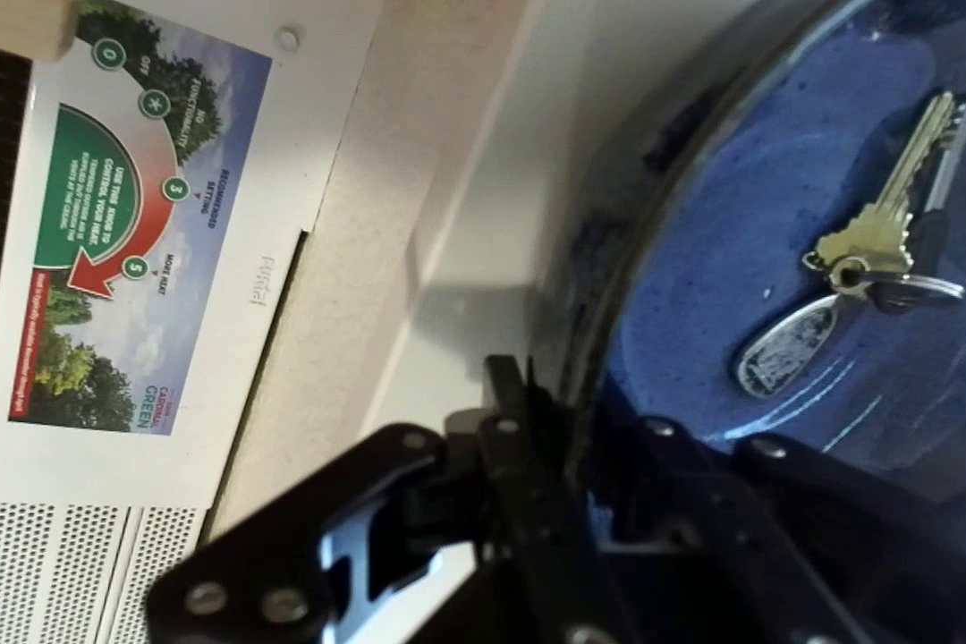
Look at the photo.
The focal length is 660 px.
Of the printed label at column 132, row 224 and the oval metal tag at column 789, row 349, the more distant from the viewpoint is the printed label.
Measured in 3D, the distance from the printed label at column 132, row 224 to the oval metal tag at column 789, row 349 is 27.0 cm.
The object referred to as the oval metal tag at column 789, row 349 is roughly 3.5 cm long.
